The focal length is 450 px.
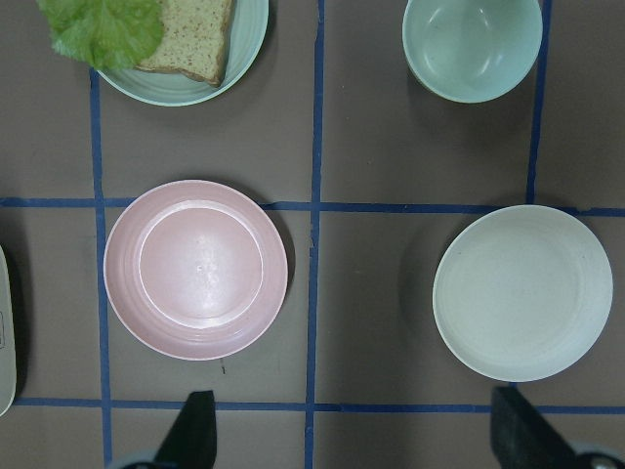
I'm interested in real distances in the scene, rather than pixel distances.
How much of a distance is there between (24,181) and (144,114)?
6.05 inches

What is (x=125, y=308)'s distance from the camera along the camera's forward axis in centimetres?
50.6

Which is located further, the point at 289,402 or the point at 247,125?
the point at 289,402

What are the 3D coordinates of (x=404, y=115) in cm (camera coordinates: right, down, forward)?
(9.9, -13.3, 50.0)

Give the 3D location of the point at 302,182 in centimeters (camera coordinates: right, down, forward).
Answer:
(-1.4, -6.1, 50.8)

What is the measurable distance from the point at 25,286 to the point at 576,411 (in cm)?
66.8

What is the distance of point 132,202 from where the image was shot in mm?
510

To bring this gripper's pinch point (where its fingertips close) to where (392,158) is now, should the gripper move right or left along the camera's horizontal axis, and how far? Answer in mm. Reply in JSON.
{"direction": "right", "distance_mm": 73}

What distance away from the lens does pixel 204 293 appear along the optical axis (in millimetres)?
520

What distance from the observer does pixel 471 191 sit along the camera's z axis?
0.511 m

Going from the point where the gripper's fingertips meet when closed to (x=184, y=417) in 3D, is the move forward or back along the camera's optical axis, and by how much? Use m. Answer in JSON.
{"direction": "back", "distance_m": 0.032}

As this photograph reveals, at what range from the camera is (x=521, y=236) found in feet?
1.665

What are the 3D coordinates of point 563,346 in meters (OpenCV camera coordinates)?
(0.285, 0.126, 0.518)

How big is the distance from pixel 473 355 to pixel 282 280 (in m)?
0.234

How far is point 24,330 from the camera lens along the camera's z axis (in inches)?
20.68

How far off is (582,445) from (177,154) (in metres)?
0.594

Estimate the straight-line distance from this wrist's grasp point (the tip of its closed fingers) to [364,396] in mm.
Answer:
406

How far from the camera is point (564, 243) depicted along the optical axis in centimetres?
50.5

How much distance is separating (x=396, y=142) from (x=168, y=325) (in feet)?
1.090

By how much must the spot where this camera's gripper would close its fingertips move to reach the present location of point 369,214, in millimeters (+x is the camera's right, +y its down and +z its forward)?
(49, -82, 353)

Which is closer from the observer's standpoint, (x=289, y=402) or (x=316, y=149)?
(x=316, y=149)

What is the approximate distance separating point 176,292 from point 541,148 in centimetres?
44.3

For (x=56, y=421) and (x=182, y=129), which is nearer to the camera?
(x=182, y=129)

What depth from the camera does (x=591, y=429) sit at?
21.65 inches

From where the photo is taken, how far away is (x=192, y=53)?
1.532 feet
